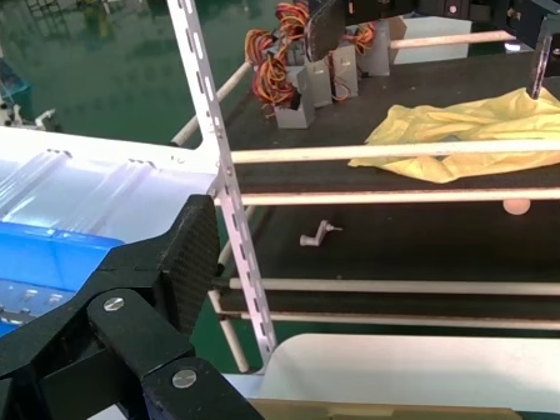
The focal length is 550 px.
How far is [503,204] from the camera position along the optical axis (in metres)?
1.546

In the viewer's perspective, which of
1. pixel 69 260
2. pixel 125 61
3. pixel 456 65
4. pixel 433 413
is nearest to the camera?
pixel 69 260

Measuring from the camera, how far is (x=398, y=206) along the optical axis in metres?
1.644

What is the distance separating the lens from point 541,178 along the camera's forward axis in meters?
1.032

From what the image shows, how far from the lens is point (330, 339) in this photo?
31.83 inches

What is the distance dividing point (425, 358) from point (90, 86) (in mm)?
4116

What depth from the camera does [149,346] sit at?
10.0 cm

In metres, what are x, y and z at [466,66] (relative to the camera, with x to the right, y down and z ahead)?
(0.565, -0.433, 1.563)

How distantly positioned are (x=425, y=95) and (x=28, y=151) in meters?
1.044

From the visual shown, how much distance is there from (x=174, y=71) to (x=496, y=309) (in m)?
3.773

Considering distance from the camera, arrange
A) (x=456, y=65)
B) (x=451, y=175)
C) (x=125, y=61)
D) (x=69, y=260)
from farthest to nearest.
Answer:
(x=125, y=61)
(x=456, y=65)
(x=451, y=175)
(x=69, y=260)

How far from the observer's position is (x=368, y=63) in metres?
1.646

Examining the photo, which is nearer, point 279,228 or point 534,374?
point 534,374

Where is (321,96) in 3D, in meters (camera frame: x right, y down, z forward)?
(0.121, -0.318, 1.515)

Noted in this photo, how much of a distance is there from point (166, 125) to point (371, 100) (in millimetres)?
2497

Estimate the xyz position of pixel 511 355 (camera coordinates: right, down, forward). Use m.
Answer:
(0.323, 0.204, 0.728)

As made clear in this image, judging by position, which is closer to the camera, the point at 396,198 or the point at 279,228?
the point at 396,198

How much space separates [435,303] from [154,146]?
0.900m

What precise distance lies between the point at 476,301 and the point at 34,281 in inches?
41.83

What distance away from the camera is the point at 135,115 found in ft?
12.856

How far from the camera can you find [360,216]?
5.377 ft

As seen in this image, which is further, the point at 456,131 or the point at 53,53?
the point at 53,53

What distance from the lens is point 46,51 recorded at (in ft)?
16.424
